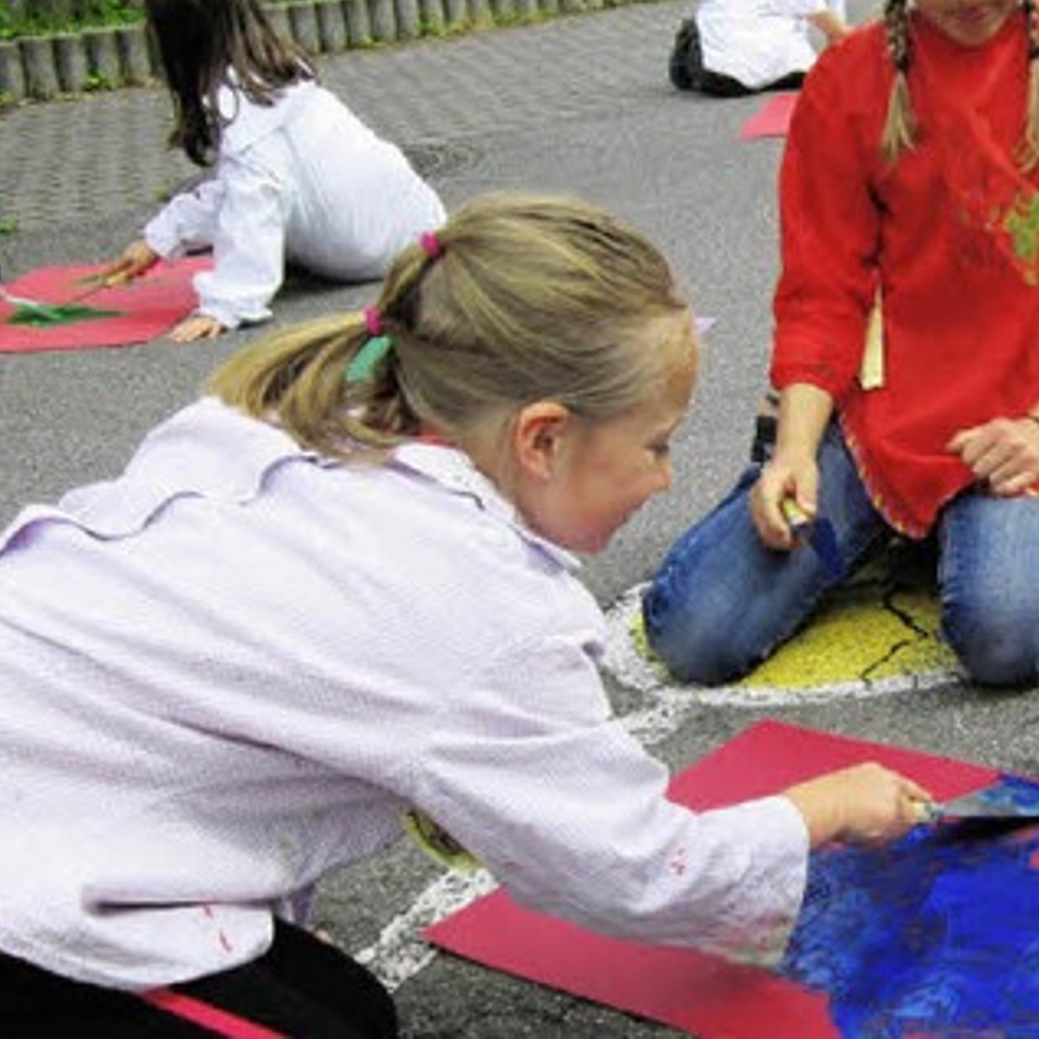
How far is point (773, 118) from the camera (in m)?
6.973
